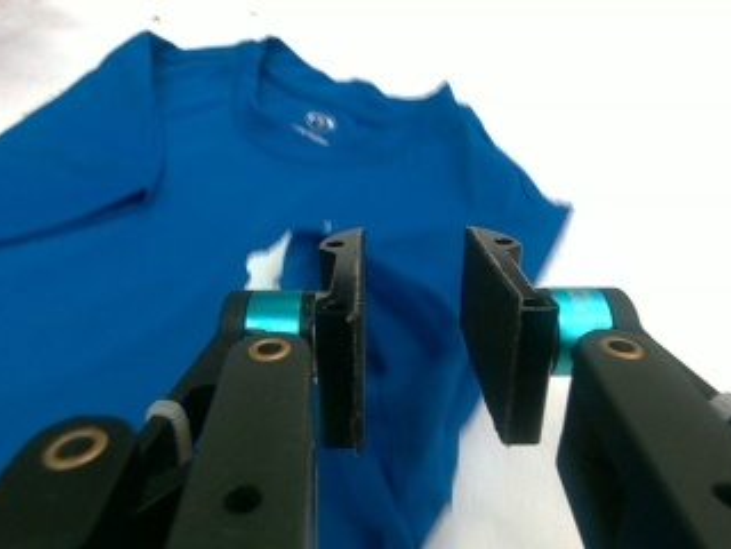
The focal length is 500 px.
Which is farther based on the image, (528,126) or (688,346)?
(528,126)

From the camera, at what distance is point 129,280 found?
0.713 ft

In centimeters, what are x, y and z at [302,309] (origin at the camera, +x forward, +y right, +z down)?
(8.6, -1.1, 0.6)

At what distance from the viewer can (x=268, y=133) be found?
0.260m

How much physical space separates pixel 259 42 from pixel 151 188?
11.6 centimetres

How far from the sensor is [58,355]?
0.652ft

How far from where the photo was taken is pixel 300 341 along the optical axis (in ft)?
0.241

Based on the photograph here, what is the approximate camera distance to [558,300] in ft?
0.286

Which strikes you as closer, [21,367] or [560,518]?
[560,518]

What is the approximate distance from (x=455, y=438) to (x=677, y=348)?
0.087 metres

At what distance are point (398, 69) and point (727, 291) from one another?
0.203 meters

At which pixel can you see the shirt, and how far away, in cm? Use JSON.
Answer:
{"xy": [108, 229], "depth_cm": 23.5}

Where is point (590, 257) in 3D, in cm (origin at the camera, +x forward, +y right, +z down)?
(20.2, 9.2, -0.7)

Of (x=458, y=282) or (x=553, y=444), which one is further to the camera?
(x=458, y=282)

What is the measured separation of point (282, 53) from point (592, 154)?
18.6 cm

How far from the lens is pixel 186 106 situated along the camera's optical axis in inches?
11.36

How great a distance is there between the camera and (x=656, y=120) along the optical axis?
0.245 m

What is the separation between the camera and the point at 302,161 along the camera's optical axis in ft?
0.811
